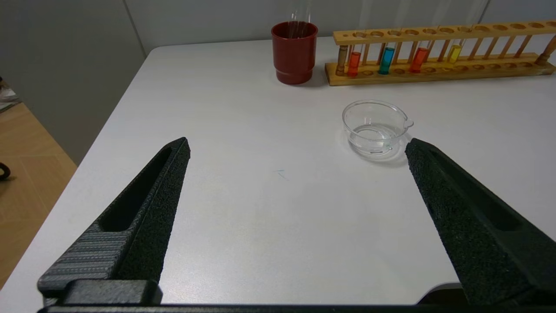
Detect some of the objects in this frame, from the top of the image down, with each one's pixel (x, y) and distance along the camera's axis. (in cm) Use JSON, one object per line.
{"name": "glass test tube", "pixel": [424, 48], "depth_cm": 48.5}
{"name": "wooden test tube rack", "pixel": [498, 51], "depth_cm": 55.7}
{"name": "glass test tube", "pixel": [453, 52], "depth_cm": 49.6}
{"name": "glass test tube", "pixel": [388, 54], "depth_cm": 48.7}
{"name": "dark red cup", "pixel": [294, 58], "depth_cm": 48.5}
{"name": "glass test tube", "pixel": [354, 58], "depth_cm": 49.6}
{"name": "clear glass dish", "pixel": [372, 127], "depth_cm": 42.3}

